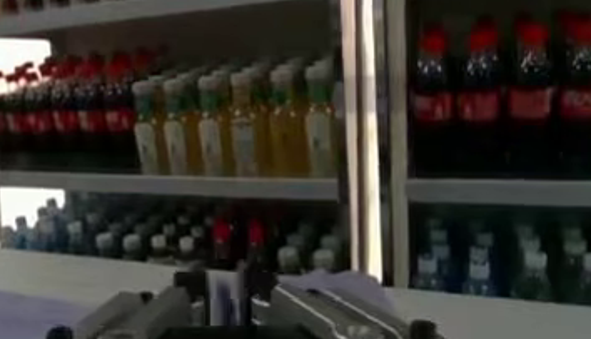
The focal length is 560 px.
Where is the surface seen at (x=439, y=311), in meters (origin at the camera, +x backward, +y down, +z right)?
(-0.434, 0.105, 0.105)

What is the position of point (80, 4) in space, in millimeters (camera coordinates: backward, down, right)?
(-1076, -339, -439)

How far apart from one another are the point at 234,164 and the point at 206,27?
1.420ft

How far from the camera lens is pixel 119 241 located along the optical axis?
4.030ft

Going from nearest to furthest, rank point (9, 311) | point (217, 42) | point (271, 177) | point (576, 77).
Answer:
1. point (9, 311)
2. point (576, 77)
3. point (271, 177)
4. point (217, 42)

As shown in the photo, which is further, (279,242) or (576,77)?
(279,242)

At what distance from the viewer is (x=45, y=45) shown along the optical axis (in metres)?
1.731

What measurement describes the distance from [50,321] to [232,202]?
2.681 ft

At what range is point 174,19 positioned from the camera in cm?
134.5

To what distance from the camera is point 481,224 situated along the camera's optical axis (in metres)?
1.121

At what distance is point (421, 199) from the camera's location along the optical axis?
95.4cm

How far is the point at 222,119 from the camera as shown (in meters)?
1.055

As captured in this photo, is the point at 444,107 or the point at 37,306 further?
the point at 444,107

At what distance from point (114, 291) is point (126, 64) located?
754mm

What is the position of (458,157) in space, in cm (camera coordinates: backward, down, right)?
(-96.3, -2.0, 26.2)

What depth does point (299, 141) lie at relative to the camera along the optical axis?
3.360ft

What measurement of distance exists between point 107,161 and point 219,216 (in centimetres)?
27.4

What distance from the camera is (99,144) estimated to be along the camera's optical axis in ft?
3.781

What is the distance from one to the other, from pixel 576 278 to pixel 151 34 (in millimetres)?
1050

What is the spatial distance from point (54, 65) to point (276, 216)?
2.217 feet

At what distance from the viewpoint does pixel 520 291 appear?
969mm

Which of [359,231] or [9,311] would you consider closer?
[9,311]

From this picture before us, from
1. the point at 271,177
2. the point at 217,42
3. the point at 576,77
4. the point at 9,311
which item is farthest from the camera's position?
the point at 217,42
